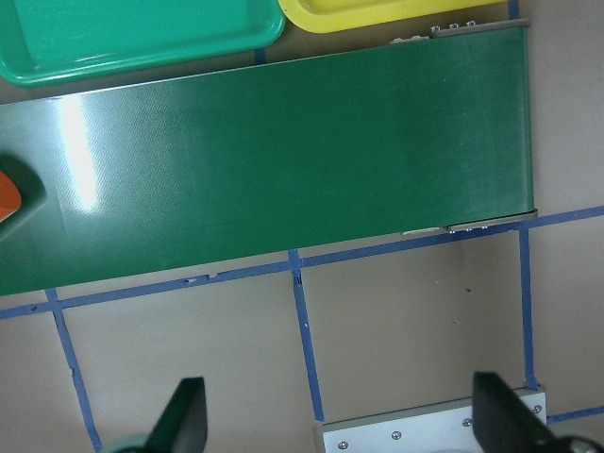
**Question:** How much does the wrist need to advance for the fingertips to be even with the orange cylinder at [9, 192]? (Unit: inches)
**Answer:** Along where the gripper points, the separation between its tips and the orange cylinder at [9, 192] is 7.3 inches.

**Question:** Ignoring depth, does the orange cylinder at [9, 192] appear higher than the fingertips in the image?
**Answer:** Yes.

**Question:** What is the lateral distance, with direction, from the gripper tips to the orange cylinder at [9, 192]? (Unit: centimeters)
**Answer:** The TCP must translate sideways to align with the orange cylinder at [9, 192], by 23.9 centimeters left.

